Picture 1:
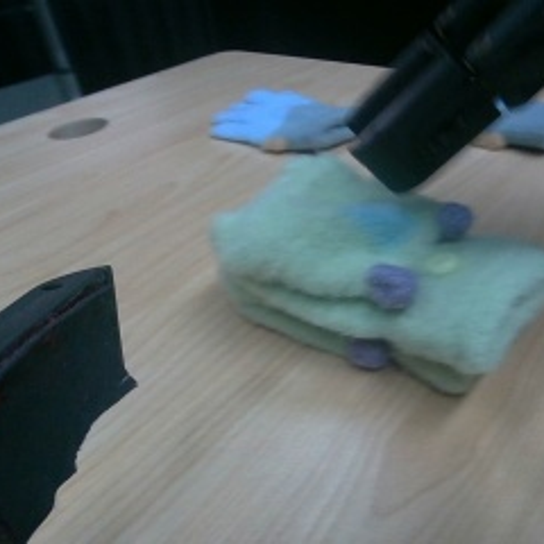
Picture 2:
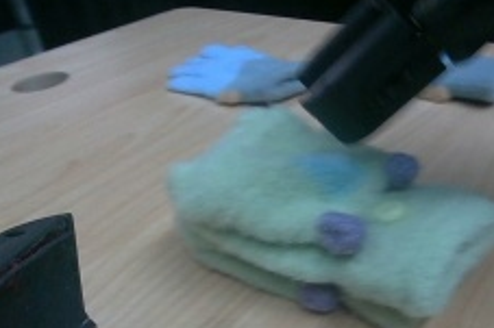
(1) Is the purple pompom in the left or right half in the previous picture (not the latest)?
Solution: right
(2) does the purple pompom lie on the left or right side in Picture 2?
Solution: right
